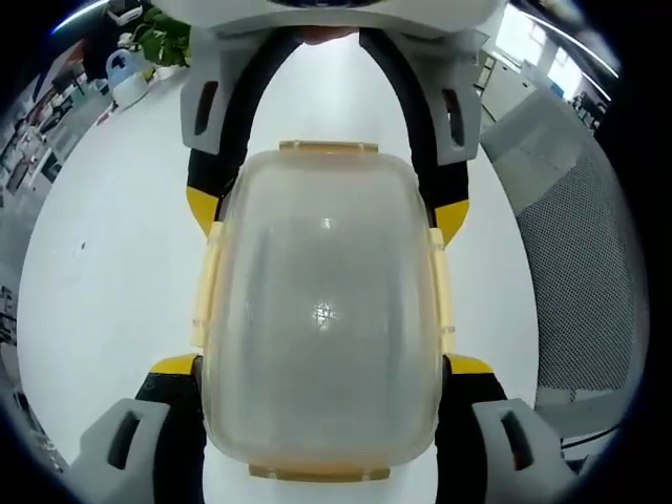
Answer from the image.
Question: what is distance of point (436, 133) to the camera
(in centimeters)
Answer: 7.6 centimetres

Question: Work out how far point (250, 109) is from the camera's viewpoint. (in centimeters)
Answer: 7.8 centimetres

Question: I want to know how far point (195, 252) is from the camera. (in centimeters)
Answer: 17.4 centimetres

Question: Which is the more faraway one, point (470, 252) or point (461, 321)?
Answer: Point (470, 252)

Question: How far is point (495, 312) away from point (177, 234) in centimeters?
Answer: 31.1 centimetres

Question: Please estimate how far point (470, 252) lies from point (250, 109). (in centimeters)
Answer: 20.8 centimetres

